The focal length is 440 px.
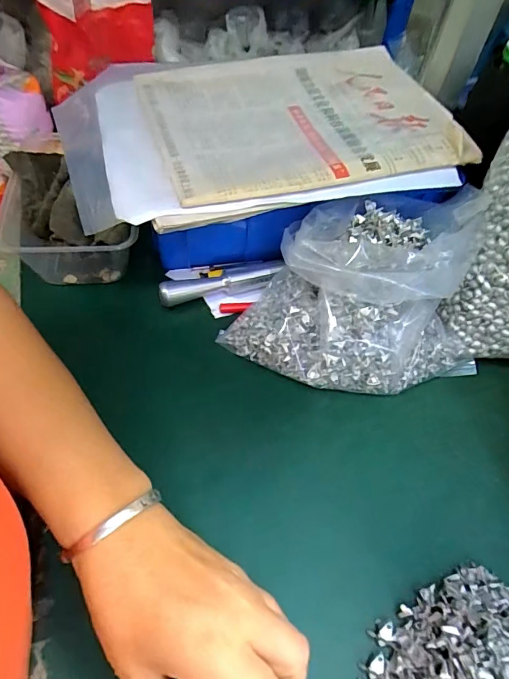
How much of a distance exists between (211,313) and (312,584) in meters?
0.225

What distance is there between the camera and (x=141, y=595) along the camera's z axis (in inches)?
7.90

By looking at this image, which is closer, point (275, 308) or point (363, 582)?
point (363, 582)

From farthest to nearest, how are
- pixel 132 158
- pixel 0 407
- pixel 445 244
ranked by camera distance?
1. pixel 132 158
2. pixel 445 244
3. pixel 0 407

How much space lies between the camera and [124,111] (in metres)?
0.399

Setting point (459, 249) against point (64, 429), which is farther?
point (459, 249)

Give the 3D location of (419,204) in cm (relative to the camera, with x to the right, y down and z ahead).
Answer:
(14.6, -12.0, 38.6)

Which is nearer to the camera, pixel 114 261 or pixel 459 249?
pixel 459 249

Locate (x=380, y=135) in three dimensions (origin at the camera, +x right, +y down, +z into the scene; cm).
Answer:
(11.1, -18.0, 38.4)

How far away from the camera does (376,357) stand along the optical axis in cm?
33.3

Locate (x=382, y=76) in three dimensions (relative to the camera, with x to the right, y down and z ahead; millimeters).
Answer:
(127, -262, 435)

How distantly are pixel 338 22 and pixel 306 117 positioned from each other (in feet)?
5.085

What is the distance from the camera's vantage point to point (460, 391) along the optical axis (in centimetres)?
36.2

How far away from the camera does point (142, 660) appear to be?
0.662 ft

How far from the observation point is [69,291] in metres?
0.403

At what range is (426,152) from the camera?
377 millimetres

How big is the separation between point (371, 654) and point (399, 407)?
0.169 meters

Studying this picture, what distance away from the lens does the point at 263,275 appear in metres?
0.401

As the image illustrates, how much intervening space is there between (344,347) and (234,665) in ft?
0.702

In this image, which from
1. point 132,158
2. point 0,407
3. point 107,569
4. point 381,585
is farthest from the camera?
point 132,158

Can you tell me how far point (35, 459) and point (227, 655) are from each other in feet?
0.433

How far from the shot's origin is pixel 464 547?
0.292m

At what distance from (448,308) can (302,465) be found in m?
0.183
